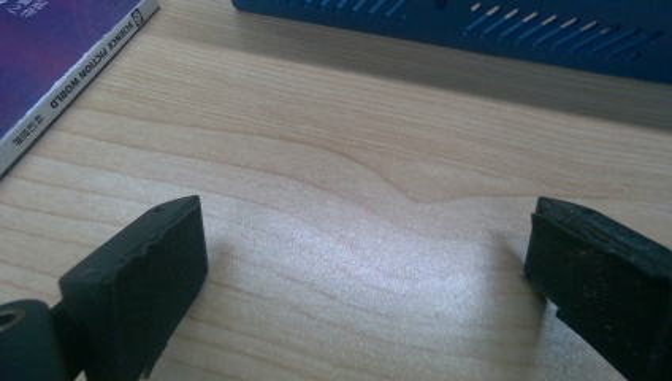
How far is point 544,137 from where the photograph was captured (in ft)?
0.382

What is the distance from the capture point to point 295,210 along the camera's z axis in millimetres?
105

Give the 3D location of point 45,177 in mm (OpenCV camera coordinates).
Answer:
(-94, -4, 111)

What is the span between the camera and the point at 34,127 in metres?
0.115

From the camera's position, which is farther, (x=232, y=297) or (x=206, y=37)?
(x=206, y=37)

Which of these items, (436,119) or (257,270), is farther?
(436,119)

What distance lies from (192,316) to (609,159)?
0.137 meters

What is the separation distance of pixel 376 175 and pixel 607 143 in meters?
0.080

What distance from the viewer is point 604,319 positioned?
6.5 centimetres

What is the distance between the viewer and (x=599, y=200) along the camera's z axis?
0.105 m

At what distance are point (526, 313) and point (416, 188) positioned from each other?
4.5cm

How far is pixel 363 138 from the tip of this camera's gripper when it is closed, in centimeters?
2.4

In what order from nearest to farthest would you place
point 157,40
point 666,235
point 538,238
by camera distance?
1. point 538,238
2. point 666,235
3. point 157,40

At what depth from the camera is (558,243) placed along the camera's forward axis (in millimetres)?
74

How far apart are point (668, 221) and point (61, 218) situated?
18.3 cm

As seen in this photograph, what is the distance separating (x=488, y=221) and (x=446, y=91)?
0.051 metres

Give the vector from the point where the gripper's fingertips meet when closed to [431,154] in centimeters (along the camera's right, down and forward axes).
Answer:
(2.3, -1.8, 0.2)

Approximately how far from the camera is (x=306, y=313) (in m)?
0.091

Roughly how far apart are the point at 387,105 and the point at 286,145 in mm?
39

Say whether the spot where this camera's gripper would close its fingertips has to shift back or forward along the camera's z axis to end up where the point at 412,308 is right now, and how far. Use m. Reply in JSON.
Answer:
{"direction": "back", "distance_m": 0.021}

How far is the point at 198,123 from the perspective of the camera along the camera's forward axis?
120mm

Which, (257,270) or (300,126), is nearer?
(257,270)

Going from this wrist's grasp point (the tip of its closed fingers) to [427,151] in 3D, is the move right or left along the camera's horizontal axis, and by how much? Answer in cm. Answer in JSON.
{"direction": "right", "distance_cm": 2.2}

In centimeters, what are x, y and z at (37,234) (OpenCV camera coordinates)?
(-8.9, 1.3, 10.2)

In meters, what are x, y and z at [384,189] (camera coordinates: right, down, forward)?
(0.015, 0.000, 0.108)

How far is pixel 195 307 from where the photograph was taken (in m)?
0.092

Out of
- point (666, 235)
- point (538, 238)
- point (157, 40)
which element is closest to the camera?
point (538, 238)
